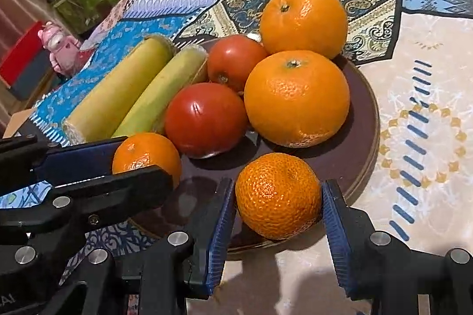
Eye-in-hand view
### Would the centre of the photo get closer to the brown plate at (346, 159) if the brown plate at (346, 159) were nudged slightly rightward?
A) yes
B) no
B

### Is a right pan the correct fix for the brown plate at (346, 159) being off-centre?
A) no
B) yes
B

